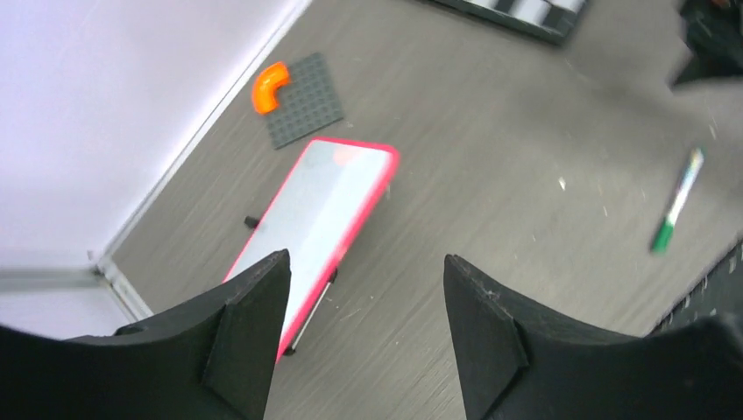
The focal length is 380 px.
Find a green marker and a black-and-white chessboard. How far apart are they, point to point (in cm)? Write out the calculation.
Green marker: at (664, 234), depth ≈ 46.6 cm
Black-and-white chessboard: at (545, 17), depth ≈ 52.2 cm
Difference in the image plane ≈ 32.2 cm
Depth difference = 52.2 - 46.6 = 5.6 cm
Distance = √(difference in the image plane² + depth difference²) = √(32.2² + 5.6²) = 32.7 cm
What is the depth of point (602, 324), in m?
0.477
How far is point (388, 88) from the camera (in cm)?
58.8
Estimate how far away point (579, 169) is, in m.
0.506
